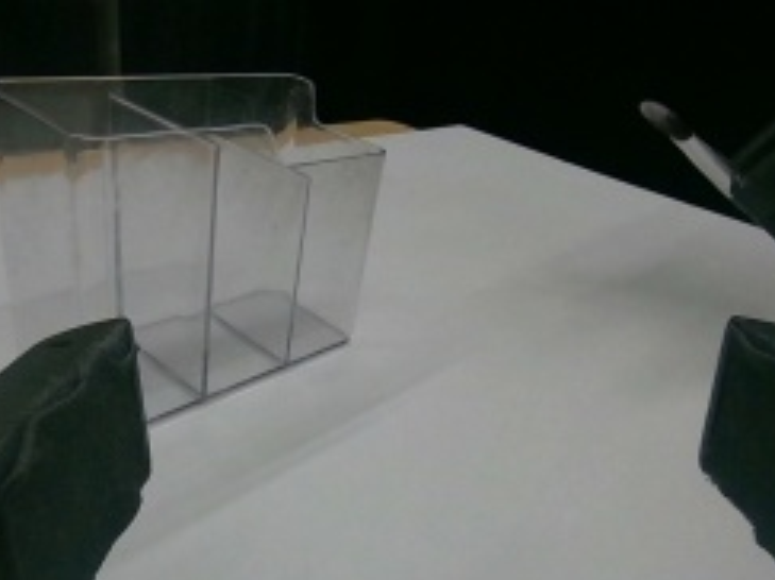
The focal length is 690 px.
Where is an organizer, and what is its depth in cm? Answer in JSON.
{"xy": [186, 199], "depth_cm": 21.0}
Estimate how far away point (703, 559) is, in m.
0.233
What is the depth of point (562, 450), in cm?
27.3
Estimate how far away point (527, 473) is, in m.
0.258
